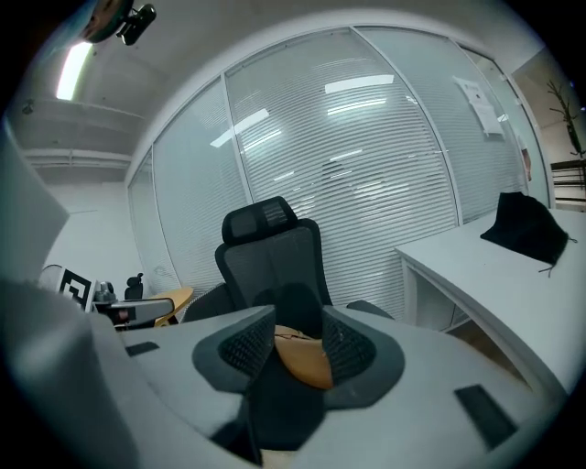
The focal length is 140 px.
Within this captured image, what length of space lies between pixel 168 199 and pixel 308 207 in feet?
4.14

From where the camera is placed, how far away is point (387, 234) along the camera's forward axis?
605 mm

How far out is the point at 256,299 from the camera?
0.61m

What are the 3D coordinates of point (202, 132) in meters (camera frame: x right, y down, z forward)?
(-0.697, -0.780, 0.793)

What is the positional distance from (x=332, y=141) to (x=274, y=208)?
0.45m

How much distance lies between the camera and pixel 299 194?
0.69 m

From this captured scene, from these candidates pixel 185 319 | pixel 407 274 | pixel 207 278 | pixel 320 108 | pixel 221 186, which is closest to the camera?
pixel 185 319

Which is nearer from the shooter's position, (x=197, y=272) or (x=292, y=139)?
(x=292, y=139)

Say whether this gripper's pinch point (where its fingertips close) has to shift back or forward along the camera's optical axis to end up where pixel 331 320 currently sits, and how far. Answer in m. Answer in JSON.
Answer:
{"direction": "back", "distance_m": 0.020}

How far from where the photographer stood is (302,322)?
592mm

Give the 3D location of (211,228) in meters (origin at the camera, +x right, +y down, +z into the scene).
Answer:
(-0.569, -0.045, 0.870)

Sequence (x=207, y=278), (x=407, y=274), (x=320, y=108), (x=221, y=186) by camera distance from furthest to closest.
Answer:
(x=207, y=278), (x=221, y=186), (x=320, y=108), (x=407, y=274)

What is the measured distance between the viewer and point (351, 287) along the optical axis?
0.69 m

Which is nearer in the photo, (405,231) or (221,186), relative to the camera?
(405,231)

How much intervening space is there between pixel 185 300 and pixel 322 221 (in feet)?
3.31

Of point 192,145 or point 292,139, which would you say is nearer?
point 292,139

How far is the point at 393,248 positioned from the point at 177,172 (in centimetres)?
162.9

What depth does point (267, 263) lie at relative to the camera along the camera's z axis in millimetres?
647

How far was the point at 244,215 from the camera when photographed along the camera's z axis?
0.65 m

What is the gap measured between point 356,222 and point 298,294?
0.44 meters

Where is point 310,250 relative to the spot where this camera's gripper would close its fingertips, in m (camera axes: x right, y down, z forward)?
(0.083, 0.020, 0.538)

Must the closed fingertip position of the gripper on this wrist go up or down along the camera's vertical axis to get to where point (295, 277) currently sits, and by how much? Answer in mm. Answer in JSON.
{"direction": "down", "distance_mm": 142}

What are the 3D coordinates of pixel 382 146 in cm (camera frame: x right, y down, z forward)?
(43.3, -44.1, 54.9)

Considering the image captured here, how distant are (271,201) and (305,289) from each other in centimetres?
44.9

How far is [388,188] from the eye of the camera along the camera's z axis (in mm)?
574

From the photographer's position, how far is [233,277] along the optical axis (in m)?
0.64

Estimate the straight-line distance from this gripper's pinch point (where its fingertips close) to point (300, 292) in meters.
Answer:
0.55
